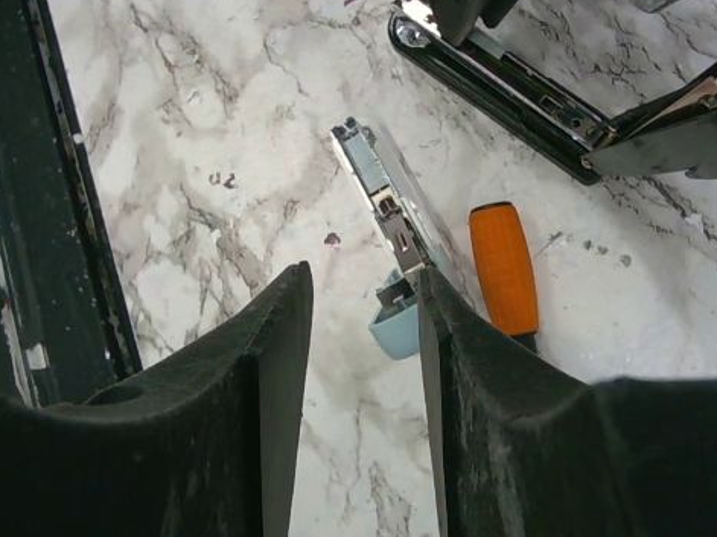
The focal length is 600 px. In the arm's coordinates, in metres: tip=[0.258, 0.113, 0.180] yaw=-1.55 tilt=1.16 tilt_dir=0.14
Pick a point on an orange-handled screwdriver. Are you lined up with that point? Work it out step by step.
Orange-handled screwdriver: pixel (504, 265)
Spot straight below the gripper: (466, 328)
Gap right in the picture ≈ 0.024 m
Gap up in the picture ≈ 0.027 m
Picture right, in the arm's axes = (cos(yaw), sin(yaw)) = (cos(-1.55), sin(-1.55)) = (0.021, -1.000)
Picture up, in the arm's axes = (-sin(yaw), cos(yaw)) = (1.000, 0.021)
Move = gap right × picture right + gap up × picture up = 0.024 × (0.021, -1.000) + 0.027 × (1.000, 0.021) = (0.028, -0.023) m
Goal = tip + move = (0.258, 0.113) + (0.028, -0.023) = (0.286, 0.090) m
Distance to move = √(0.028² + (-0.023)²) = 0.036 m
Lined up (within 0.02 m)? 0.036 ≥ 0.02, so no
